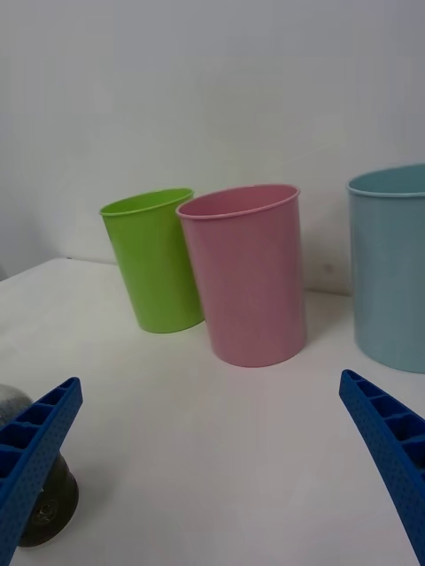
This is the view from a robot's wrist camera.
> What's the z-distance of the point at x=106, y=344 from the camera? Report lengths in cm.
62 cm
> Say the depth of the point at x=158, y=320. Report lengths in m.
0.60 m
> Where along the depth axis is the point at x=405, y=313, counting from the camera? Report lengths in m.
0.39 m
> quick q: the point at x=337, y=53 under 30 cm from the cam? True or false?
False
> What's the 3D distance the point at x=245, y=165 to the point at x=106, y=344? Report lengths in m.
0.40 m
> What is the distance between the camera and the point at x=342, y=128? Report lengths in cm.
50 cm
